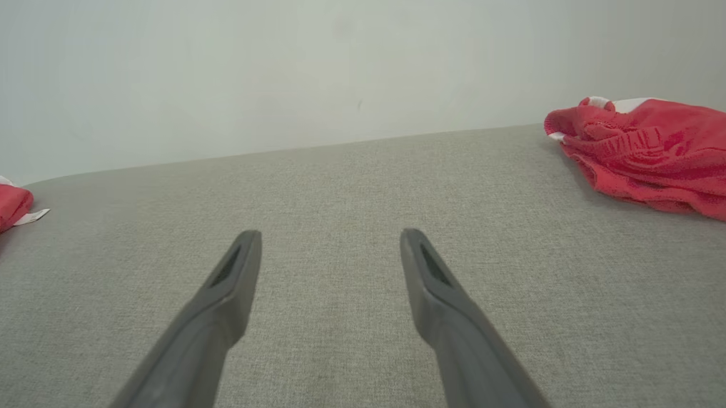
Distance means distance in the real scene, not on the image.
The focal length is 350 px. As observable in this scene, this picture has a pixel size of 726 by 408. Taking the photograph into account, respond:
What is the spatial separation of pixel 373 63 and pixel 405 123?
108mm

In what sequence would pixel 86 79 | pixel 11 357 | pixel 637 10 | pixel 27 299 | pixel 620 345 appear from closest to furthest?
pixel 620 345, pixel 11 357, pixel 27 299, pixel 637 10, pixel 86 79

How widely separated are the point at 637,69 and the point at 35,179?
3.719 feet

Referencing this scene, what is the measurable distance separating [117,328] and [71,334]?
0.115 feet

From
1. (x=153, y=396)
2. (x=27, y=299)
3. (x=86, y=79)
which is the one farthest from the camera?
(x=86, y=79)

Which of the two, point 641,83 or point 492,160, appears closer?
point 492,160

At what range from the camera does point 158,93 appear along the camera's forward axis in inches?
22.90

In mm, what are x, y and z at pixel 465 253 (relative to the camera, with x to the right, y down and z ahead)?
(68, 33, 237)

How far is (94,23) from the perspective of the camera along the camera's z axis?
0.53 m

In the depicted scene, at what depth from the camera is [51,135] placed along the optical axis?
2.095ft

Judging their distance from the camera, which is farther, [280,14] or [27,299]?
[280,14]

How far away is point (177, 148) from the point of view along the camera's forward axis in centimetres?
63.5

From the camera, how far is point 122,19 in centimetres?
51.9

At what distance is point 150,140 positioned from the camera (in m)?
0.63

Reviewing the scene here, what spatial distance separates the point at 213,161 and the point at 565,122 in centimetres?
39.1

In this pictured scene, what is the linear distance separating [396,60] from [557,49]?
0.23 meters

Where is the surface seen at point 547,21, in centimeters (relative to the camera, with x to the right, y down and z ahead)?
(25.6, -25.3, 49.0)

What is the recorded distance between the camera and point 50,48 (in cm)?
54.9

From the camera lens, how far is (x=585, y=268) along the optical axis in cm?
21.6

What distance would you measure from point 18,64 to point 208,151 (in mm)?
373

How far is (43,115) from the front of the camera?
617 mm

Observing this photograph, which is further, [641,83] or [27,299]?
[641,83]

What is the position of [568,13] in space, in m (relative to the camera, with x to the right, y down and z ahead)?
(0.281, -0.261, 0.483)
